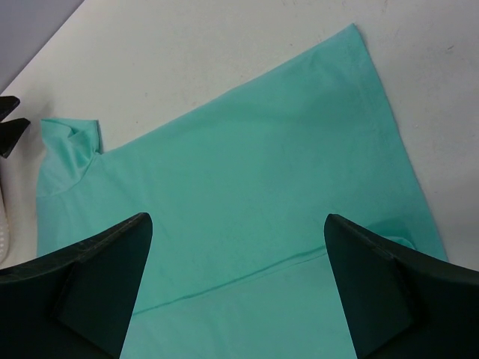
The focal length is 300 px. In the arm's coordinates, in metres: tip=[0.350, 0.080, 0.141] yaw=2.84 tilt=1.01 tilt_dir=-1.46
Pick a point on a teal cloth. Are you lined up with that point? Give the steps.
Teal cloth: at (247, 164)
Spot straight below the gripper: (316, 202)
Gap right in the image ≈ -0.072 m
Gap up in the image ≈ 0.036 m
Image right, in the arm's axes = (cos(yaw), sin(yaw)) = (cos(2.84), sin(2.84)) = (-0.955, 0.297)
Image up, in the arm's axes = (-sin(yaw), cos(yaw)) = (-0.297, -0.955)
Move = gap right × image right + gap up × image up = -0.072 × (-0.955, 0.297) + 0.036 × (-0.297, -0.955) = (0.058, -0.056) m
New position = tip + move = (0.350, 0.080) + (0.058, -0.056) = (0.408, 0.024) m
Length of the move = √(0.058² + (-0.056)²) = 0.081 m
Lined up (within 0.02 m)? 0.081 ≥ 0.02, so no
